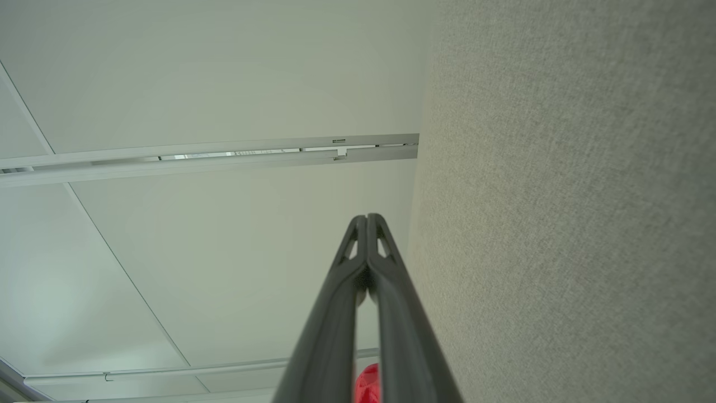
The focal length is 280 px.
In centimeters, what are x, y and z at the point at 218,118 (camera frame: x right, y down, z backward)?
(-34.3, -20.3, -68.5)

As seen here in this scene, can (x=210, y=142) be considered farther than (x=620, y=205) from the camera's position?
Yes

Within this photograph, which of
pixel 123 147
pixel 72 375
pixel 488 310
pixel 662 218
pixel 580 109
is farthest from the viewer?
pixel 72 375

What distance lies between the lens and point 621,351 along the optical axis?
12.8cm

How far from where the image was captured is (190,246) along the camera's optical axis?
841mm

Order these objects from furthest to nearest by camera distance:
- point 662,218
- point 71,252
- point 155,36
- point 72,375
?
point 72,375 → point 71,252 → point 155,36 → point 662,218

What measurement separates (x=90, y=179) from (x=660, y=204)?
1.019 meters

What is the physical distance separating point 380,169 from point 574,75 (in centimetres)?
65.6

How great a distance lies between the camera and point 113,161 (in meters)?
0.695

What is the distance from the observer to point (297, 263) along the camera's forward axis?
933mm

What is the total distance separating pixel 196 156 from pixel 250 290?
1.633ft

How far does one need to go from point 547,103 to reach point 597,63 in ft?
0.109

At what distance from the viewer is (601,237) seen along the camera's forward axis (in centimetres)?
13.5

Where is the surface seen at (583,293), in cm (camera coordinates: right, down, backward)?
(12.3, 5.0, -14.7)

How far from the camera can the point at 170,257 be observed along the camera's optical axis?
852mm

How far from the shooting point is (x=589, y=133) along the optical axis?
13.8cm

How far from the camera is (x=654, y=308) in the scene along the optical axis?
113 mm

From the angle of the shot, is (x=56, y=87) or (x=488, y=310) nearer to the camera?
(x=488, y=310)

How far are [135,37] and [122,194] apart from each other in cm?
40.2

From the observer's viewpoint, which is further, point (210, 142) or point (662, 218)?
point (210, 142)

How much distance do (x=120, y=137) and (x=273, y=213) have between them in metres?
0.425

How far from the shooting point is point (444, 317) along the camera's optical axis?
0.327 m

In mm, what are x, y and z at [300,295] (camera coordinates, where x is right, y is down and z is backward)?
(-206, 350, -1013)
